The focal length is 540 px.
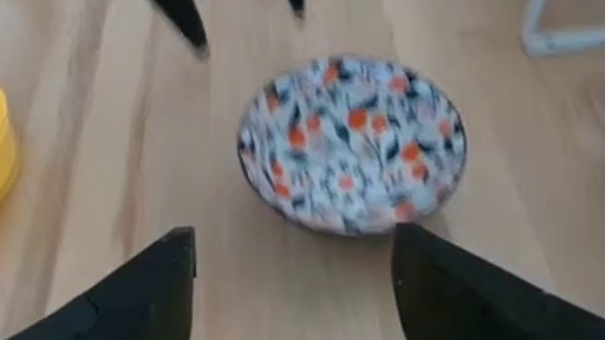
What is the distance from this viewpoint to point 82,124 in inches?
15.18

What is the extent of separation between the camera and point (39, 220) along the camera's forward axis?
33.8 centimetres

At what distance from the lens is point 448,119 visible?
1.018 ft

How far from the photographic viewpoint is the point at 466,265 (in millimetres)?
89

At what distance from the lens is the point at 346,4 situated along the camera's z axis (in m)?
0.450

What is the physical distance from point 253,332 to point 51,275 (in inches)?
5.10

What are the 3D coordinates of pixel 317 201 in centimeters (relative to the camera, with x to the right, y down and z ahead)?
(0.7, 1.7, 30.0)

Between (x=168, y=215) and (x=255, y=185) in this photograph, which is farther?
(x=168, y=215)

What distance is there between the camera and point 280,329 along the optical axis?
0.293 meters

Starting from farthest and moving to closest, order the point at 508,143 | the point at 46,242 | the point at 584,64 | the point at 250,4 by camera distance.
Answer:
the point at 250,4
the point at 584,64
the point at 508,143
the point at 46,242

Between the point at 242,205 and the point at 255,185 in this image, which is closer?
the point at 255,185

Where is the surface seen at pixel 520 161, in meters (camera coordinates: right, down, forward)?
(0.132, -0.005, 0.352)

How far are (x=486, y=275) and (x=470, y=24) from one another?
14.92 inches

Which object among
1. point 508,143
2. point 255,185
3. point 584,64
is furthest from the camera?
point 584,64

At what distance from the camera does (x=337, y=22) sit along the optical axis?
1.432 ft

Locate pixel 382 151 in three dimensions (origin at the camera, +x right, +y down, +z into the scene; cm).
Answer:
(4.5, -1.1, 32.4)

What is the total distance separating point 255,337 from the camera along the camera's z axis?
11.46 inches

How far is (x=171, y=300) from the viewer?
8.2cm

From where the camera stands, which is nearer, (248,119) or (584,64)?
(248,119)

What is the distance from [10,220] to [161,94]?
0.138 meters

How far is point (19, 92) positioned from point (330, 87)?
253 mm

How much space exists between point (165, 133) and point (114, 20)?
14.5cm

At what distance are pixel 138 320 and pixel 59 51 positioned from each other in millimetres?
430
